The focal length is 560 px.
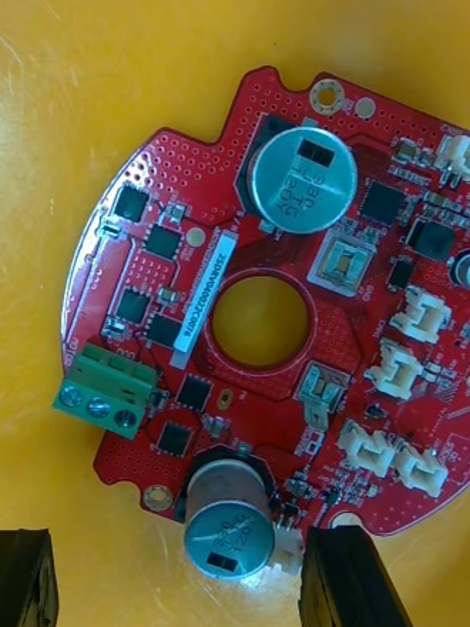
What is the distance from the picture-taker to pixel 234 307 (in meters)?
0.11

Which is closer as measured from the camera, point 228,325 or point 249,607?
point 228,325

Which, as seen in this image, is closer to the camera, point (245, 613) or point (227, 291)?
point (227, 291)

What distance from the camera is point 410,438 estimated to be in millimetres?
113

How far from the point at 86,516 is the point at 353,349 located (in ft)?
0.22

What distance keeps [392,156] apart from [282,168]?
0.03 meters

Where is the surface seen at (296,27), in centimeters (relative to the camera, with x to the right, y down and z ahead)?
(1.1, -5.1, 9.8)

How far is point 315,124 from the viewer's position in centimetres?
9.8

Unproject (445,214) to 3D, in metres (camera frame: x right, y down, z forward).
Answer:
(0.037, -0.018, 0.103)

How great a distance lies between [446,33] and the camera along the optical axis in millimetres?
104

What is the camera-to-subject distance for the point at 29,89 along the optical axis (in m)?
0.09

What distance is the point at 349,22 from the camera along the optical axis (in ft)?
0.33

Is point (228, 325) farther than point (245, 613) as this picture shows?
No

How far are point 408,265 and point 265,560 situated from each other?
5.8 centimetres

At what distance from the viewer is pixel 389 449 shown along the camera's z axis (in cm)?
10.6

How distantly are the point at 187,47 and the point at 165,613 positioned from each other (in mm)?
125

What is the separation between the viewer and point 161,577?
0.13m

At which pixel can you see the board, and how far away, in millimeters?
[170, 268], 103 millimeters
